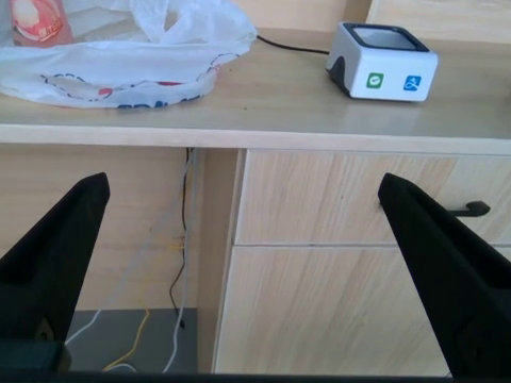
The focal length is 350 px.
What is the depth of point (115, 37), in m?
0.446
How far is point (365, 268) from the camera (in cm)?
46.7
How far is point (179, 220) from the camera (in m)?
0.964
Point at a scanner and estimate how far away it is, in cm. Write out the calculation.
Location: (382, 64)
Endpoints: (328, 58), (436, 67)
Apparent span = sqrt((436 - 328)^2 + (67 - 58)^2) = 108 px
True span: about 12.6 cm
Depth = focal length * true span / apparent span = 350 * 12.6 / 108 = 40.8 cm
